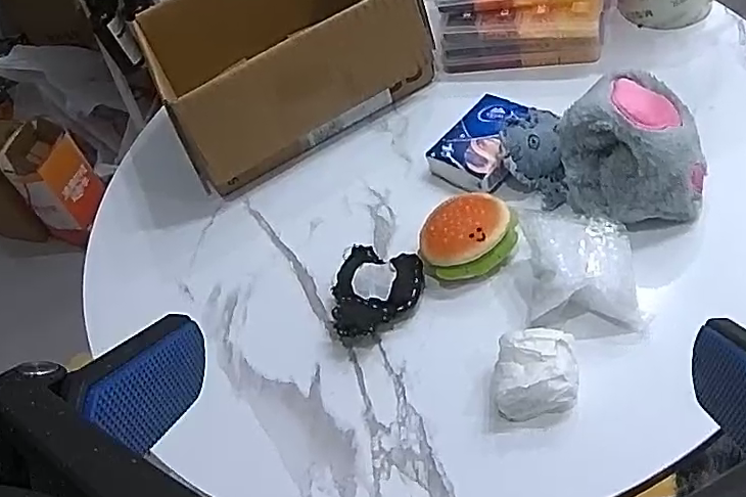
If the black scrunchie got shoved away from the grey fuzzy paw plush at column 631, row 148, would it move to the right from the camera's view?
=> no
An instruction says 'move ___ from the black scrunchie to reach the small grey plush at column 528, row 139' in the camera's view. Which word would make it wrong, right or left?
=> left
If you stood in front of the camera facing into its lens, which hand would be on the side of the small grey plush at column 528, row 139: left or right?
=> left
